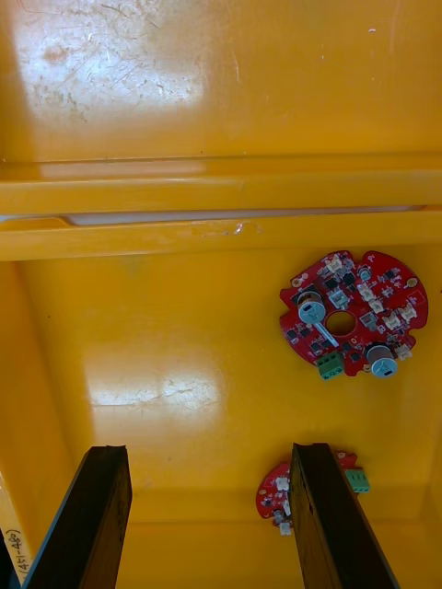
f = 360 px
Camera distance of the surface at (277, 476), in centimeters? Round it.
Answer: Roughly 29 cm
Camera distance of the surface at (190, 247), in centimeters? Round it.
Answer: Roughly 17 cm
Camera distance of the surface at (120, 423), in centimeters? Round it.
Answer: Roughly 29 cm
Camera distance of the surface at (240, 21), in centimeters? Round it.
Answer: Roughly 19 cm
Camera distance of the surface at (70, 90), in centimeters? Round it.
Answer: Roughly 20 cm
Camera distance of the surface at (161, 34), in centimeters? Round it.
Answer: Roughly 19 cm
